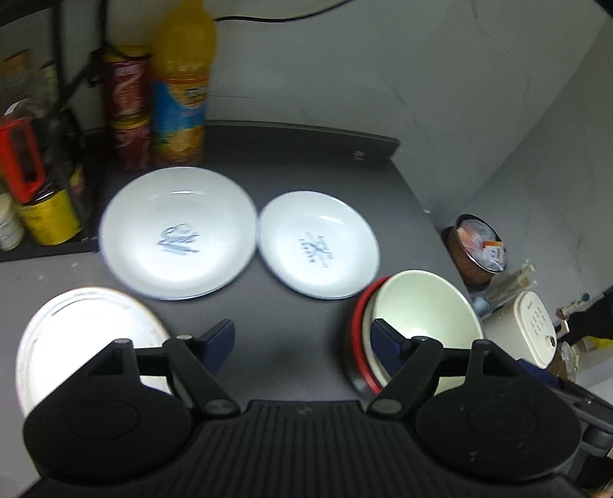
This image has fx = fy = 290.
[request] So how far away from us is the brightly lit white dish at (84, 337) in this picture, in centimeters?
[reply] 22.7 centimeters.
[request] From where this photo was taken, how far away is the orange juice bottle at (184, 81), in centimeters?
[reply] 26.8 centimeters.
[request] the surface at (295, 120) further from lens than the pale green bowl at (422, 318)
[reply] Yep.
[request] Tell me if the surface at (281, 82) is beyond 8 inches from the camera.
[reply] Yep.
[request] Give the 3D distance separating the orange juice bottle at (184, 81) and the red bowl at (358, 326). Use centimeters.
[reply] 33.1 centimeters.
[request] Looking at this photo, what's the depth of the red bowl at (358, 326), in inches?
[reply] 10.5 inches.
